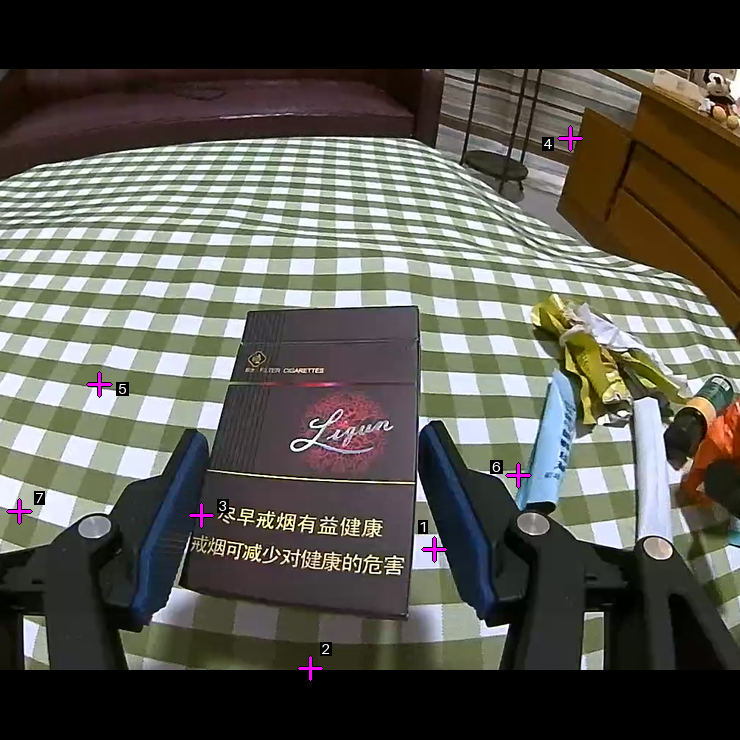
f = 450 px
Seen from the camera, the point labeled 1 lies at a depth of 15.8 cm.
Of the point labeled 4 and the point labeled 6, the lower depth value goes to the point labeled 6.
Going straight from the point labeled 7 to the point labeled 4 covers 208.7 cm.
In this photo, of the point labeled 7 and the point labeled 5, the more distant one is the point labeled 5.
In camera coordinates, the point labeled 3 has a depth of 9.9 cm.
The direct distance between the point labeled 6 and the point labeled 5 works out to 19.3 cm.
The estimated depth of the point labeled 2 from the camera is 12.3 cm.
